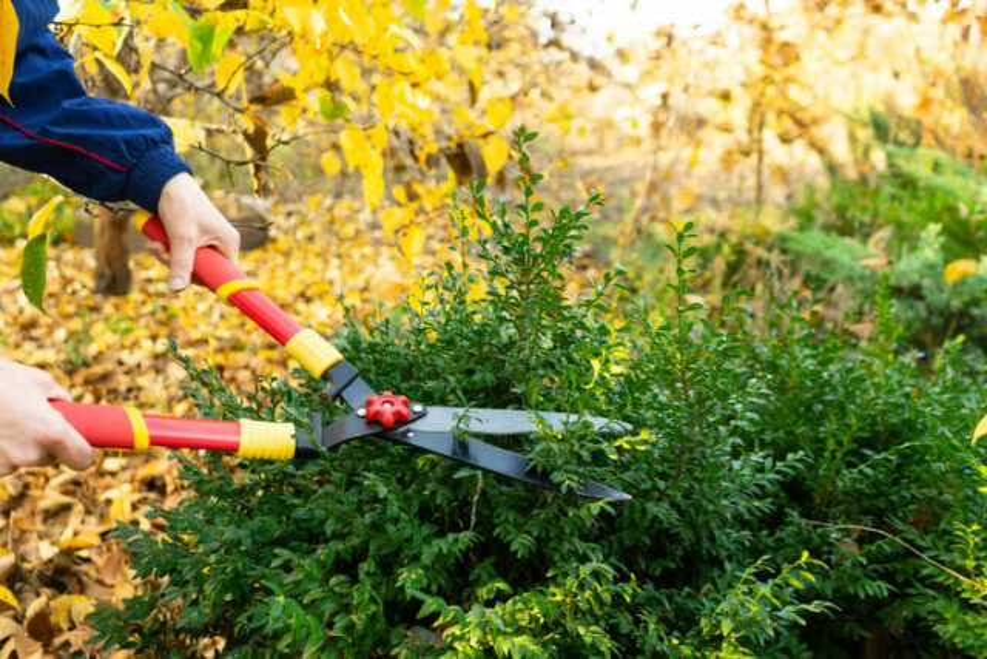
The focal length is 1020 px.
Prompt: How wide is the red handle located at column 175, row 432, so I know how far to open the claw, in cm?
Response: From the image, the width of the red handle located at column 175, row 432 is estimated at 2.7 cm.

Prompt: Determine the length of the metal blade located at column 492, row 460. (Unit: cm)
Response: End to end, the metal blade located at column 492, row 460 spans about 22.9 cm.

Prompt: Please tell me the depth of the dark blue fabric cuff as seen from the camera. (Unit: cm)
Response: From the lens, the dark blue fabric cuff is about 104.6 cm away.

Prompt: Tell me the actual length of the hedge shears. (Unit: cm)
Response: The maximum extent of the hedge shears is roughly 53.2 cm.

